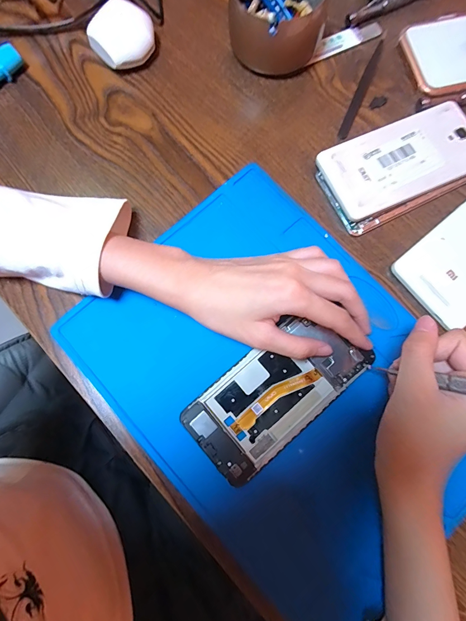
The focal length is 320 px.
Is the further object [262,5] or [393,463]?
[262,5]

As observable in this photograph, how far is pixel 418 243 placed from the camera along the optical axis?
27.5cm

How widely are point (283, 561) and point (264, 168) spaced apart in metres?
0.319

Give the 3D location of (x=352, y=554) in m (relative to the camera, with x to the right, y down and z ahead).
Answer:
(0.087, 0.178, 0.234)

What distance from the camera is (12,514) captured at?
31.6 centimetres

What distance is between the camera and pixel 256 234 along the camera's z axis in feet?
0.936

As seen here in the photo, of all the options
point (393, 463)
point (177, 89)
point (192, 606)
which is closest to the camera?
point (393, 463)

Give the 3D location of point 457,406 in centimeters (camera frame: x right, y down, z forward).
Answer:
(13.6, 5.8, 19.4)

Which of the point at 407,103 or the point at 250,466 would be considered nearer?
the point at 250,466

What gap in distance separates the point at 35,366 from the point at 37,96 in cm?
35.7

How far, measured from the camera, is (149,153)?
0.980ft

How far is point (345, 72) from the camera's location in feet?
1.034

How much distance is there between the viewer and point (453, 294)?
0.871ft

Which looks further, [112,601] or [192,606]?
[192,606]

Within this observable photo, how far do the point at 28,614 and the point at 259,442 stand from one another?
0.257 m

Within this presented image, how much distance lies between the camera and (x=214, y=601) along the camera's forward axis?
40.2 cm

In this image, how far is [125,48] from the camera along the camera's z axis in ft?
0.972

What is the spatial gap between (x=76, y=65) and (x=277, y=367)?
348 millimetres

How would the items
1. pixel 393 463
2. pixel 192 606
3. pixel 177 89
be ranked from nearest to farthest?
pixel 393 463, pixel 177 89, pixel 192 606

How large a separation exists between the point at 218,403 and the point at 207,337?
0.052m

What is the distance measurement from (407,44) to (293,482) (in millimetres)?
411

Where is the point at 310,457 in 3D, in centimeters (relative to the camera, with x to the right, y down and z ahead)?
(6.0, 11.3, 24.8)

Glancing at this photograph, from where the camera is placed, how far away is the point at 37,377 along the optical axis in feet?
1.609
